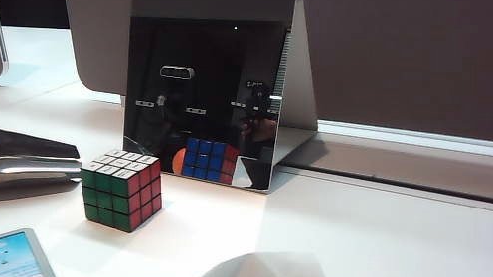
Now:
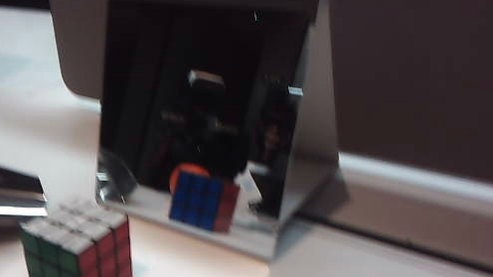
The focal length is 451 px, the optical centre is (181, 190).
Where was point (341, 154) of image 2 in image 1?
[319, 121]
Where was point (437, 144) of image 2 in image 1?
[394, 106]
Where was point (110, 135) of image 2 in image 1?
[133, 107]
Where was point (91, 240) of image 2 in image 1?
[136, 171]
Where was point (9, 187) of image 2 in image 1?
[51, 153]
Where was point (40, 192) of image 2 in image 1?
[76, 156]
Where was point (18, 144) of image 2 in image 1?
[46, 128]
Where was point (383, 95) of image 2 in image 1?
[349, 69]
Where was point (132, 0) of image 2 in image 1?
out of view
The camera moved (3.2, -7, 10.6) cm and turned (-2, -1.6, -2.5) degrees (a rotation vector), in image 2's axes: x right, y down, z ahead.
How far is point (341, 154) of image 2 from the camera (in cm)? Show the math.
Same point in image 1: (319, 121)
Lens distortion: small
Without the rotation = (319, 121) rotated by (2, 1.6, 2.5) degrees = (337, 111)
Parallax in y = 111 - 154 = -43 px
Pixels from centre = 111 - 190 = -79 px
Depth = (focal length · move down - pixels from centre · move ahead) / parallax = (451 · (-7) - (-79) · 10.6) / (-43) = (-3157 - (-837.4)) / (-43) = -2319.6 / (-43) = 53.9 cm
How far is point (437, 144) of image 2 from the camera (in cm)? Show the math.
Same point in image 1: (394, 106)
Lens distortion: small
Without the rotation = (394, 106) rotated by (2, 1.6, 2.5) degrees = (415, 98)
Parallax in y = 98 - 144 = -46 px
Pixels from centre = 98 - 190 = -92 px
Depth = (focal length · move down - pixels from centre · move ahead) / parallax = (451 · (-7) - (-92) · 10.6) / (-46) = (-3157 - (-975.2)) / (-46) = -2181.8 / (-46) = 47.4 cm
